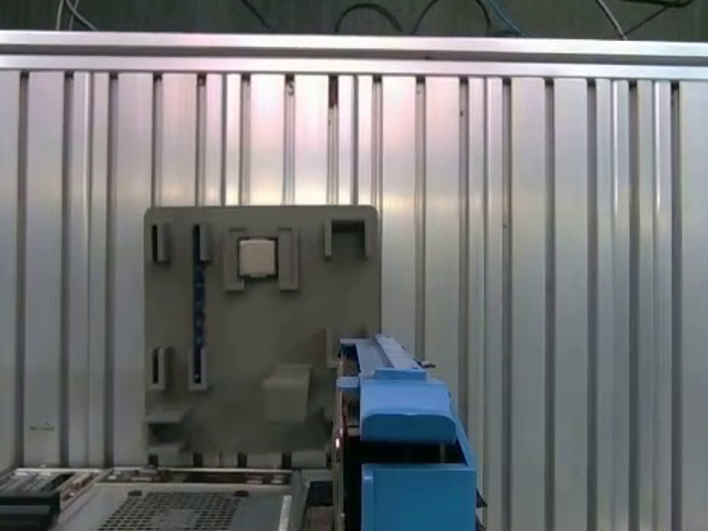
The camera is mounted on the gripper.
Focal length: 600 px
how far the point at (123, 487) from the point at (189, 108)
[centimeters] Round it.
Straight line: 33 cm.

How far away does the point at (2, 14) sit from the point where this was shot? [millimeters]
Maybe 1395 mm.

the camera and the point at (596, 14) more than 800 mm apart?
yes

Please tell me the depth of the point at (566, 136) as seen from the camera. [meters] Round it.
0.56 m.

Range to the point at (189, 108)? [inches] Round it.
The camera is 21 in from the point at (189, 108).

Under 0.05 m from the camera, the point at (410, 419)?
no

